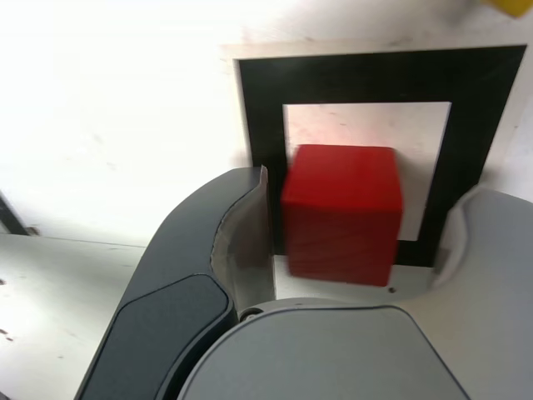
How wide is the red cube at (341, 212), so I know how far to open the claw? Reply in plain English.
=> The breadth of the red cube at (341, 212) is about 1.5 in.
